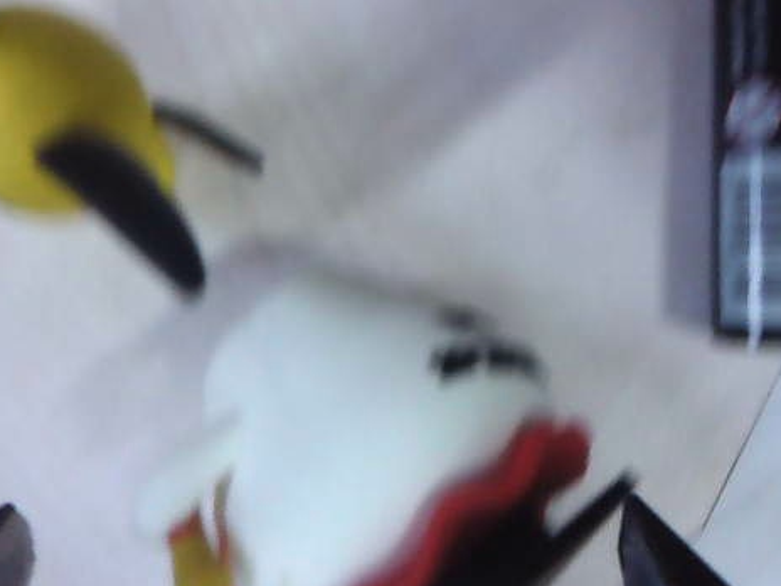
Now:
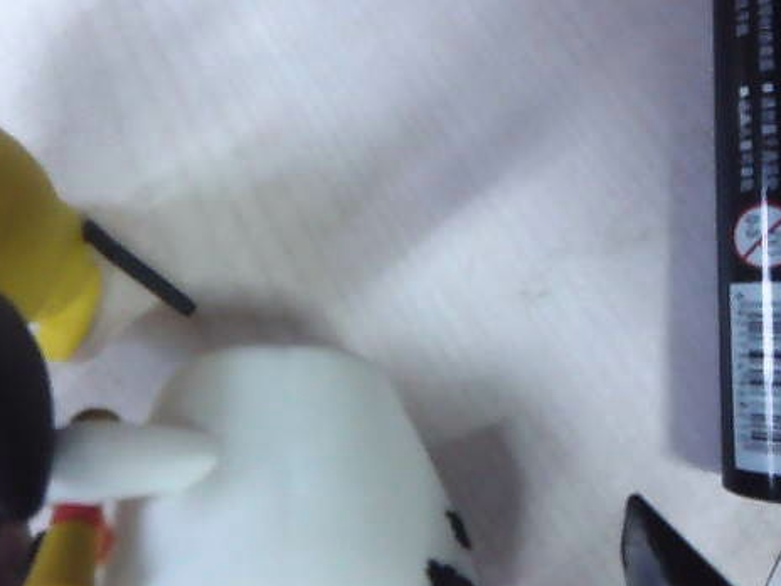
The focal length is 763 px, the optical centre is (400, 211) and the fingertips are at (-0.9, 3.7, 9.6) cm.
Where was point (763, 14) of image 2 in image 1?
out of view
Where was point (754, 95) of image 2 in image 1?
out of view
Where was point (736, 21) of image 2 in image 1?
out of view
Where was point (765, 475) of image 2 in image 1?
[749, 324]
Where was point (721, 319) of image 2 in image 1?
[713, 191]
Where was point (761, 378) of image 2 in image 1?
[747, 239]
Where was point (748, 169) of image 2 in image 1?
[739, 51]
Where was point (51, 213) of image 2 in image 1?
[133, 95]
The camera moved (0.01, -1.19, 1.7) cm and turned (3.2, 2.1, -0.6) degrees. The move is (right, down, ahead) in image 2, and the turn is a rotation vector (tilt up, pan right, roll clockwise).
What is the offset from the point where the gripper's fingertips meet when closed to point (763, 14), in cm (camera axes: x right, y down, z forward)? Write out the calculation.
Match in image 1: out of view, so can't triangulate
Estimated depth ≈ 12.1 cm
Right of the camera = (x - centre x) * depth / focal length = (763 - 400) * 12.1 / 763 = 5.8 cm
Down from the camera = (y - centre y) * depth / focal length = (14 - 211) * 12.1 / 763 = -3.1 cm
Offset = (right, down, depth) - fingertips = (5.8, -3.1, 12.1) - (-0.9, 3.7, 9.6) = (6.7, -6.8, 2.5) cm
Would the fingertips close on that exact spot? no
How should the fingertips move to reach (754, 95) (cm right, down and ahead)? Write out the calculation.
Match in image 1: out of view, so can't triangulate
Estimated depth ≈ 11.9 cm
Right of the camera = (x - centre x) * depth / focal length = (754 - 400) * 11.9 / 763 = 5.5 cm
Down from the camera = (y - centre y) * depth / focal length = (95 - 211) * 11.9 / 763 = -1.8 cm
Offset = (right, down, depth) - fingertips = (5.5, -1.8, 11.9) - (-0.9, 3.7, 9.6) = (6.4, -5.5, 2.3) cm
Would the fingertips close on that exact spot? no
